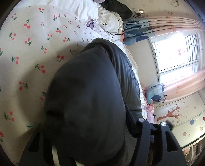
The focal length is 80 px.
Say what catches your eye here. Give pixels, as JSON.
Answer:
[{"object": "large dark puffy jacket", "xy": [89, 95]}, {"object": "window", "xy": [176, 53]}, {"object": "cherry-print blanket", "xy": [32, 51]}]

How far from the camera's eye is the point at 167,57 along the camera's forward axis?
3.310 ft

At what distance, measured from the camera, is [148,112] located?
100.3 centimetres

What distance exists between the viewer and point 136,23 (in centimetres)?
63.7

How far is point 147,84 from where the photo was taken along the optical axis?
48.78 inches

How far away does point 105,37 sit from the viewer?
0.43 meters

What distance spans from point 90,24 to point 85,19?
0.06m

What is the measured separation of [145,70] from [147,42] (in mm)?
464

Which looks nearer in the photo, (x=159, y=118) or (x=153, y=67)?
(x=153, y=67)

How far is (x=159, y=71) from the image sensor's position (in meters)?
1.10

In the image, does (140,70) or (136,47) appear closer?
(136,47)

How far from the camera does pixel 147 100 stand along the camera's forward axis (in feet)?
3.93

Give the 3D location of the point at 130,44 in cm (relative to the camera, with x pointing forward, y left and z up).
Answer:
(85.2, -34.6, 52.0)

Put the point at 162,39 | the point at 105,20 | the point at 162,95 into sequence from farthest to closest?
the point at 162,95 → the point at 162,39 → the point at 105,20

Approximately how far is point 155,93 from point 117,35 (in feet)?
3.79

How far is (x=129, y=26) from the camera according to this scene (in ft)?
2.32

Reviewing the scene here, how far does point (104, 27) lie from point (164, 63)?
4.274 ft

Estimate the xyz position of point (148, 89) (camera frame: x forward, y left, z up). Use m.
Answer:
(1.251, -0.834, -0.070)
